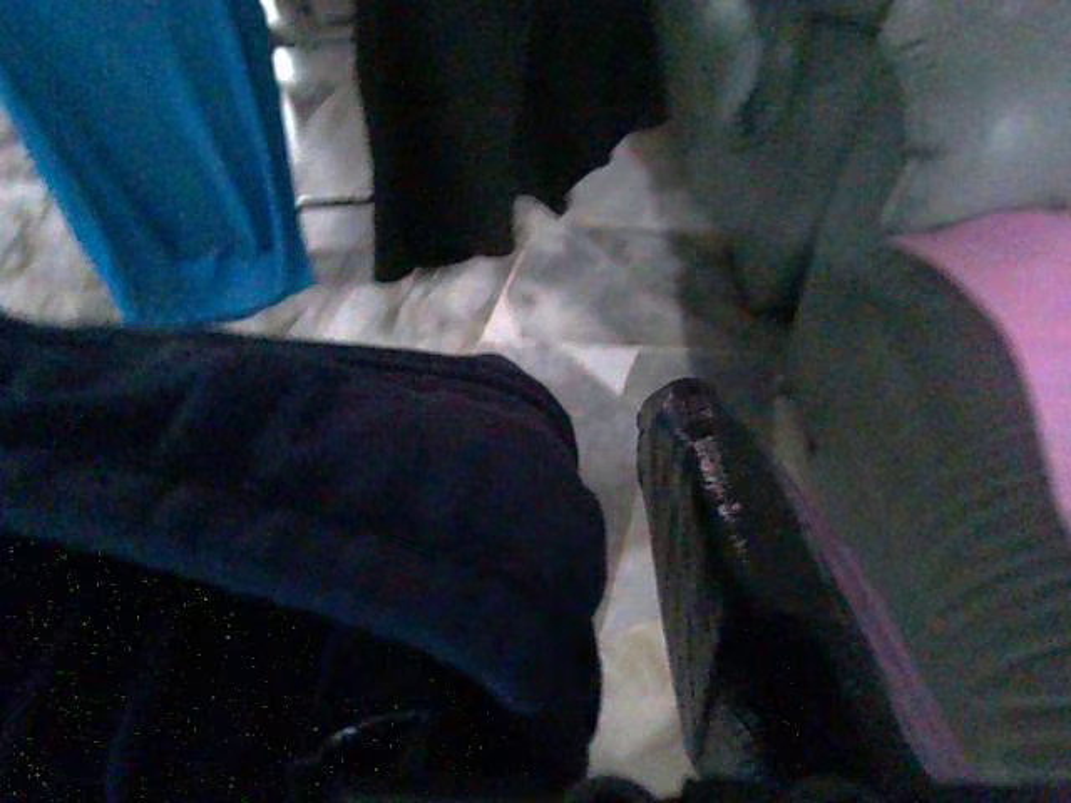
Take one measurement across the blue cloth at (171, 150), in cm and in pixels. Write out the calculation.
Real size ≈ 24.5 cm
Opposite edges: (42, 173), (281, 131)
Apparent size = √((281 - 42)² + (173 - 131)²) = 243 px
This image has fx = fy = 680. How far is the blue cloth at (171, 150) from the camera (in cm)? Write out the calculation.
Distance from the camera = focal length × real size / apparent size = 680 × 24.5 / 243 = 68.6 cm
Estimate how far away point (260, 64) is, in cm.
75.0
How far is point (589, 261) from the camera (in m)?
1.16
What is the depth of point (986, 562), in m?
0.50
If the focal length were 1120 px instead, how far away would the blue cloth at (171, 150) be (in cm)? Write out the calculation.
Distance from the camera = focal length × real size / apparent size = 1120 × 24.5 / 243 = 112.9 cm
